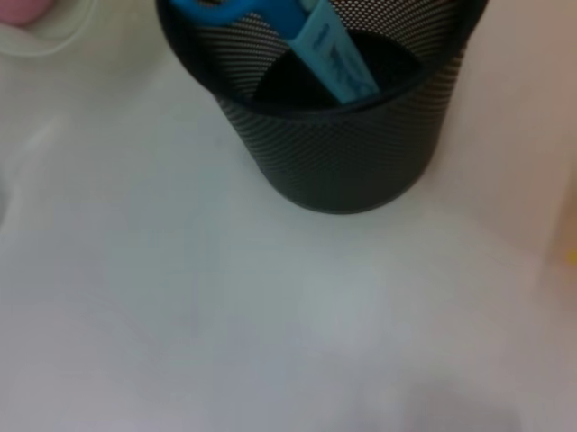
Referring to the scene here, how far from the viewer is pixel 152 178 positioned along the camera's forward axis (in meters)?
0.240

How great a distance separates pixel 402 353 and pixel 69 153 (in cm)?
16.9

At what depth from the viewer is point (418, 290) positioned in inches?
8.27

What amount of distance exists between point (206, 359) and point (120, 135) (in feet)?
0.352

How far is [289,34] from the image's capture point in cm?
16.5

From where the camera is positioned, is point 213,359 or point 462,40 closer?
point 462,40

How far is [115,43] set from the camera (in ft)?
0.850

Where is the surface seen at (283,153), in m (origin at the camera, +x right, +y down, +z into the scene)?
(-0.003, -0.019, 0.159)

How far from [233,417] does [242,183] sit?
0.308ft

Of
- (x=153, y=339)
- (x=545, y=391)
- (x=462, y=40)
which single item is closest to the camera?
(x=462, y=40)

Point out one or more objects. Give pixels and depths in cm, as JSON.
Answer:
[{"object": "pen holder", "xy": [334, 152], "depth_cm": 15.2}, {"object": "scissors", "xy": [315, 45], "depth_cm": 17.2}]

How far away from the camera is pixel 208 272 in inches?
8.89

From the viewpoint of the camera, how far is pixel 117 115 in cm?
25.0

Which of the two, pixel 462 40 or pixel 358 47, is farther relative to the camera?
pixel 358 47

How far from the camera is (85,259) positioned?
0.236m

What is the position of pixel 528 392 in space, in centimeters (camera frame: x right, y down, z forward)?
(8.3, 6.2, 19.6)

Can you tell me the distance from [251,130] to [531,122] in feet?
0.419

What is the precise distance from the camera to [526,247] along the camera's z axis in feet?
0.681
